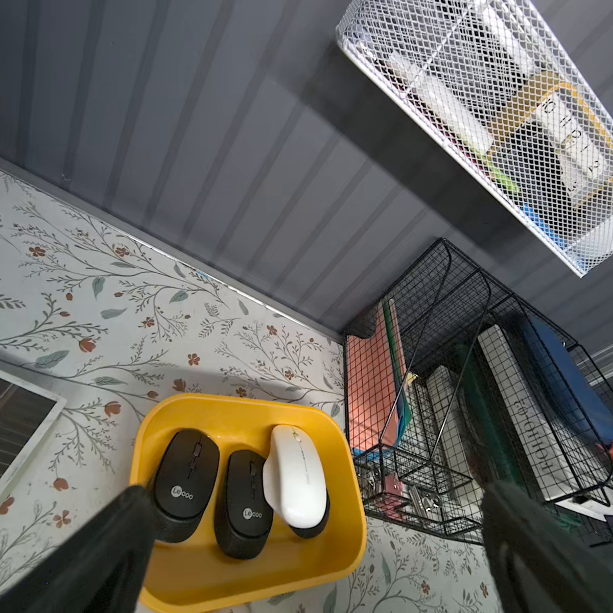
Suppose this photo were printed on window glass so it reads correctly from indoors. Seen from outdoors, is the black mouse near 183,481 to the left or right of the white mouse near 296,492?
Right

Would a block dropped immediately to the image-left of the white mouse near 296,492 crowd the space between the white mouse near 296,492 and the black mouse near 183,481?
Yes

